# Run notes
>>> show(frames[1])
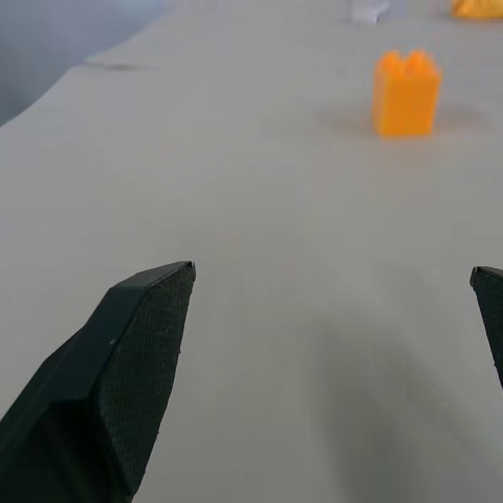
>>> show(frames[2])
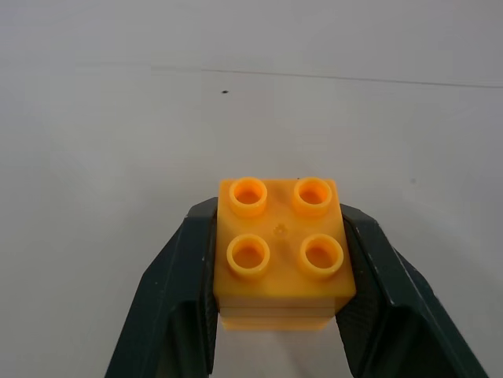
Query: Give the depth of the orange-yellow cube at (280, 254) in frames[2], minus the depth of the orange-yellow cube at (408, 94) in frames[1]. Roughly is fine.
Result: -165 mm
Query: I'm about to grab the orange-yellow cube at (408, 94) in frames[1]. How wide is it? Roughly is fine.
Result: 40 mm
